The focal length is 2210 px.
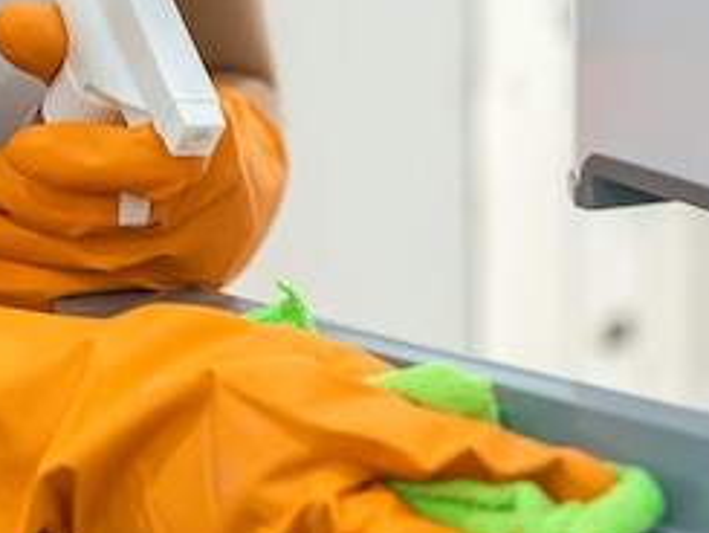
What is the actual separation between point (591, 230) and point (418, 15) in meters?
0.58

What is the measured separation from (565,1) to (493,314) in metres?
0.48

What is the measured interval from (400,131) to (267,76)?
1382 millimetres

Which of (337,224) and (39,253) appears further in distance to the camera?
(337,224)

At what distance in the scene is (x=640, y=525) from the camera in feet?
2.05

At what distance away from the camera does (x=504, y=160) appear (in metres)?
2.66

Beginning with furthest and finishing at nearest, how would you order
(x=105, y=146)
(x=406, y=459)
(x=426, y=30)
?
(x=426, y=30), (x=105, y=146), (x=406, y=459)

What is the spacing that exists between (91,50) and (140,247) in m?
0.10

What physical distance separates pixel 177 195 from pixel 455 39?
1695 millimetres

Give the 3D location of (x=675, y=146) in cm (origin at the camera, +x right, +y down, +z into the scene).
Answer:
(10, -4, 72)

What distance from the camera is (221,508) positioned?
67 cm

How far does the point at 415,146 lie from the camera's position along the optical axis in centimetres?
257

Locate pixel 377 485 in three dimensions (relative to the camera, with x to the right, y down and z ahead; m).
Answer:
(0.01, 0.06, 0.66)

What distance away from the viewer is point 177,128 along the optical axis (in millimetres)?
786

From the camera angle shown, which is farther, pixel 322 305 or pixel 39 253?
pixel 322 305

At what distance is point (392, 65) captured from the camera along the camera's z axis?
8.41 ft

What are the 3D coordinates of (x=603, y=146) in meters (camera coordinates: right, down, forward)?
(0.08, -0.04, 0.75)

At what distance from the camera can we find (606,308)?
3.12 meters

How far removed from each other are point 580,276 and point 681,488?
7.75 ft

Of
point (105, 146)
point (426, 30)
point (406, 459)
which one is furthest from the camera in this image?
point (426, 30)

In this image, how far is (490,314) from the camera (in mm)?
2612

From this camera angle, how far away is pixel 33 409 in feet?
2.38
